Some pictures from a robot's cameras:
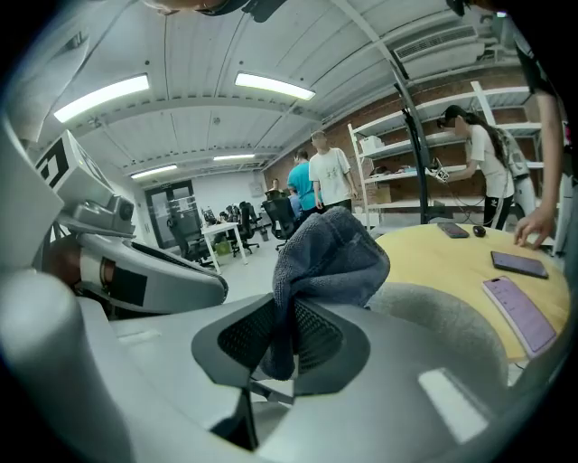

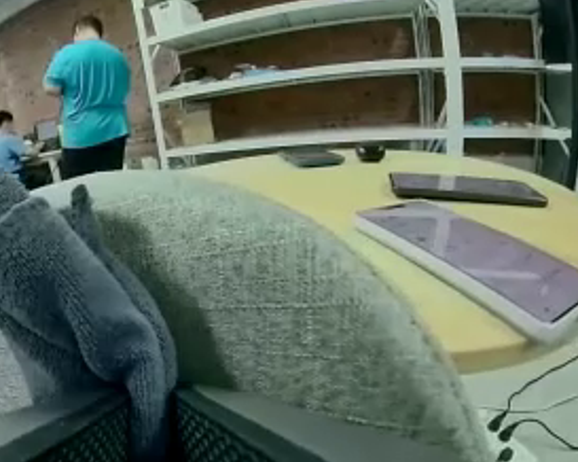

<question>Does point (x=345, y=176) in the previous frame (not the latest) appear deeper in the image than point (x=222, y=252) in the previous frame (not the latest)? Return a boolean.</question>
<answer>false</answer>
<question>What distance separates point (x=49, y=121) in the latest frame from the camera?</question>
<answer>Close to 258 cm.</answer>
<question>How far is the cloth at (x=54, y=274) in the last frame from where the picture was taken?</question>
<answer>Close to 8 cm.</answer>
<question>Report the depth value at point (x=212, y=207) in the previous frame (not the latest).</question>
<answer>Maybe 485 cm.</answer>
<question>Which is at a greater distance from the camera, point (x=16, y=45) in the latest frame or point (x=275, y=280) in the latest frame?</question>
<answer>Point (x=16, y=45) in the latest frame is the more distant one.</answer>
